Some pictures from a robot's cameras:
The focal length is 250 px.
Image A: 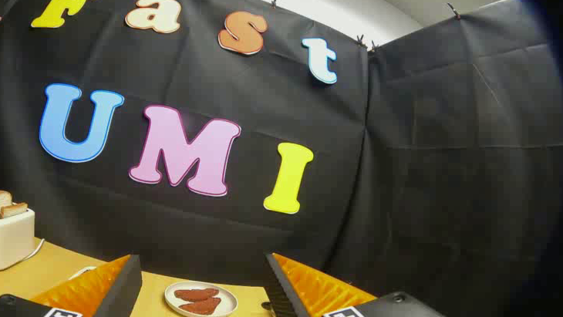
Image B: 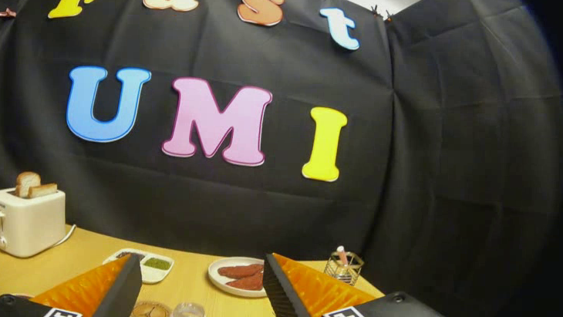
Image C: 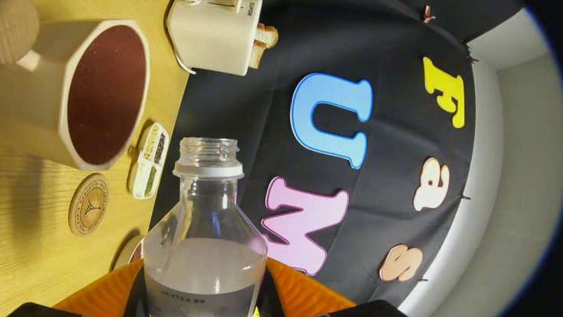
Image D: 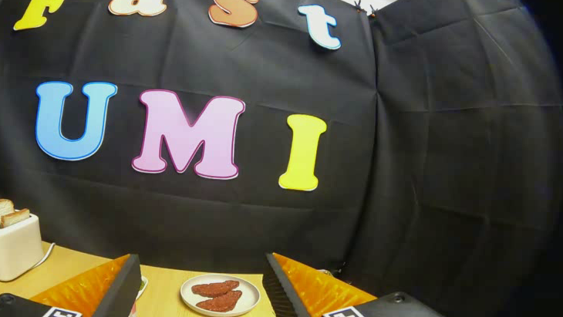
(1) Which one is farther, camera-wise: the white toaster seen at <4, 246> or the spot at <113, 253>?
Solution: spot at <113, 253>
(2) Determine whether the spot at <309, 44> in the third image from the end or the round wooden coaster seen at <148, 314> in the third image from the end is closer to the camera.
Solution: round wooden coaster seen at <148, 314> in the third image from the end
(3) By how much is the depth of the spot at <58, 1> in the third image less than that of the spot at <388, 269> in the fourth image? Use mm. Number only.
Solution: 677
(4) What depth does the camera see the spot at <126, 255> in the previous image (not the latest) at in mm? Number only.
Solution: 333
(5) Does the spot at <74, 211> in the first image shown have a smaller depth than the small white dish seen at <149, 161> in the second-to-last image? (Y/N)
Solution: N.
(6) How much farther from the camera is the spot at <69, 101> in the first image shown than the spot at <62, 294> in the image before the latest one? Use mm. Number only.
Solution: 469
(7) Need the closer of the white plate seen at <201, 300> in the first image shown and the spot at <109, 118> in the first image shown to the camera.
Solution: white plate seen at <201, 300> in the first image shown
